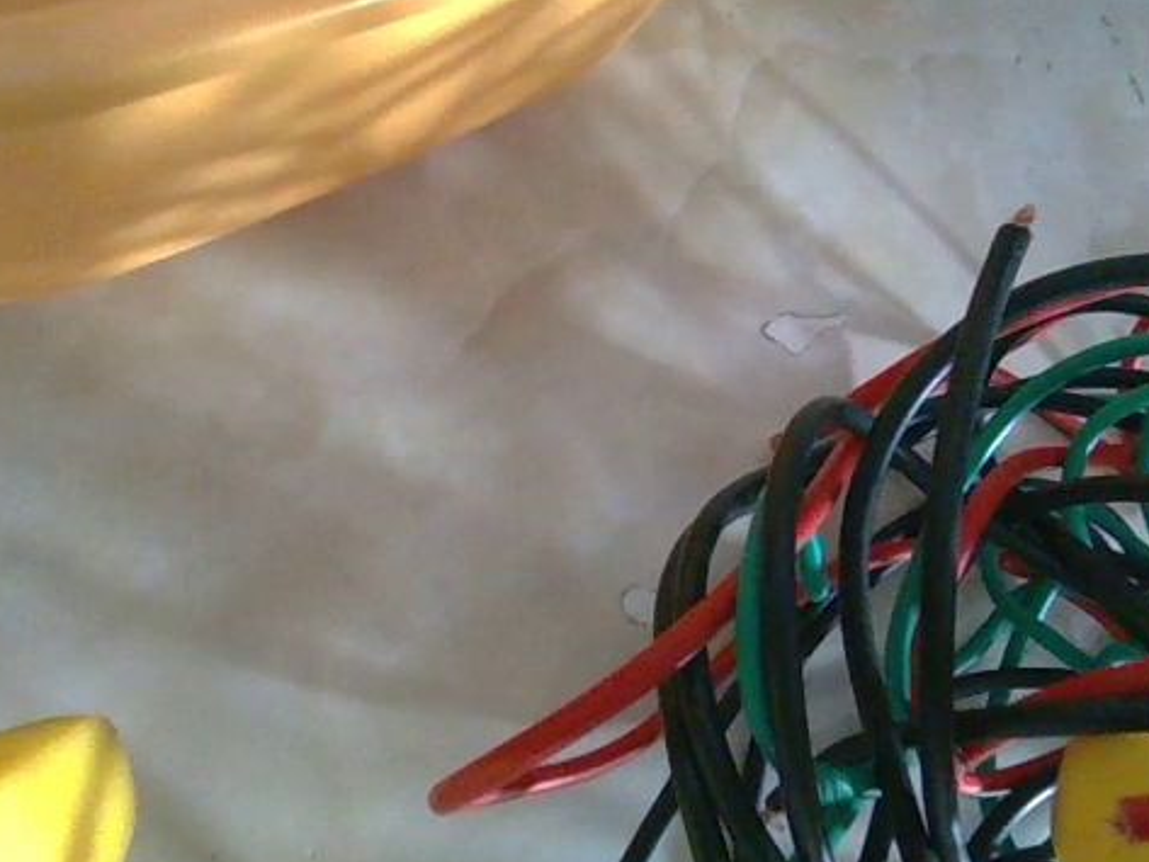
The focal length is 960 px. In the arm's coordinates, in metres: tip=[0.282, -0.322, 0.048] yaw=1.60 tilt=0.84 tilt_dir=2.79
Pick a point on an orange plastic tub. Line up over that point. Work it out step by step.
Orange plastic tub: pixel (110, 47)
Spot straight below the gripper: (492, 763)
Error right in the image: about -0.048 m
Error up in the image: about 0.045 m
Image right, in the arm's axes = (cos(yaw), sin(yaw)) = (cos(1.60), sin(1.60)) = (-0.029, 1.000)
Image up, in the arm's axes = (-sin(yaw), cos(yaw)) = (-1.000, -0.029)
Move = error right * image right + error up * image up = -0.048 * (-0.029, 1.000) + 0.045 * (-1.000, -0.029) = (-0.044, -0.049) m
Goal = tip + move = (0.282, -0.322) + (-0.044, -0.049) = (0.238, -0.371) m
Distance to move = sqrt((-0.044)^2 + (-0.049)^2) = 0.066 m
Lined up before the move (within 0.02 m)? 0.066 >= 0.02, so no
